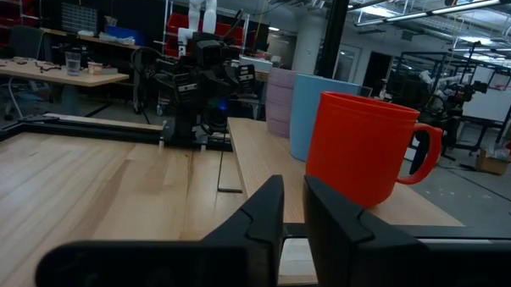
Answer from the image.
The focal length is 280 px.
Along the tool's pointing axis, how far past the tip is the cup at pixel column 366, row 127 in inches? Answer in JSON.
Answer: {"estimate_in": 4.3}
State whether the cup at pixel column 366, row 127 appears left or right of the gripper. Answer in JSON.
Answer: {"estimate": "right"}
